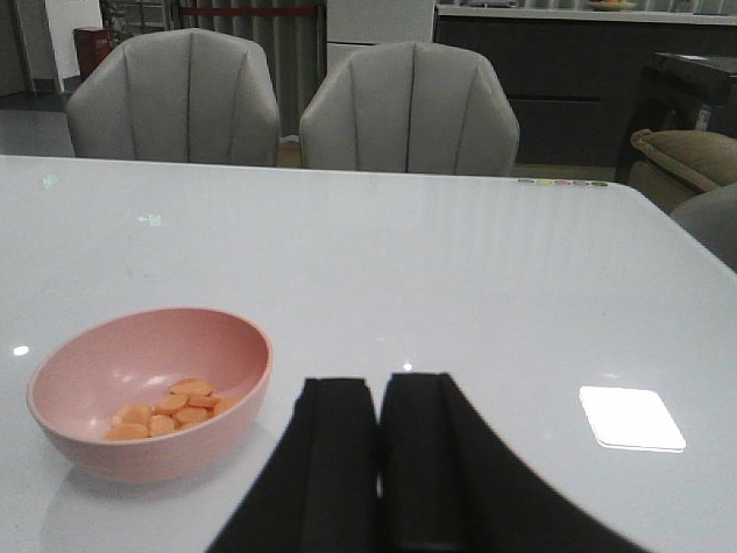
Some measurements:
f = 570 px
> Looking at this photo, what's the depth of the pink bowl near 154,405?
0.383 m.
